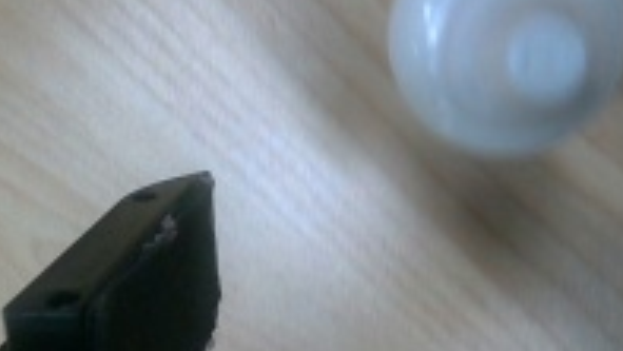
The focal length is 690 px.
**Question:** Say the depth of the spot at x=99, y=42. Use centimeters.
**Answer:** 14.8 centimeters.

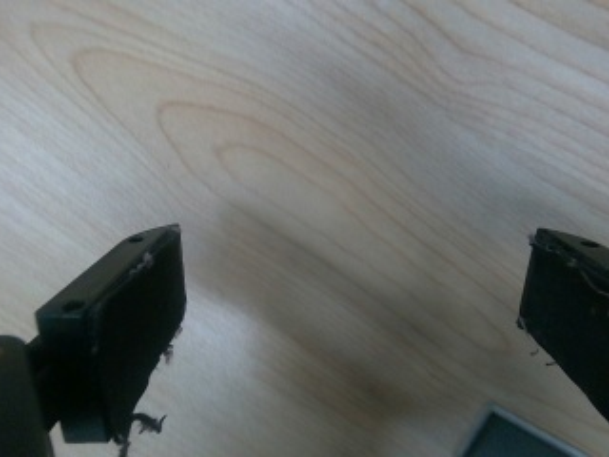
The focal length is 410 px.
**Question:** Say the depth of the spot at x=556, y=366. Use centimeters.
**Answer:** 11.9 centimeters.

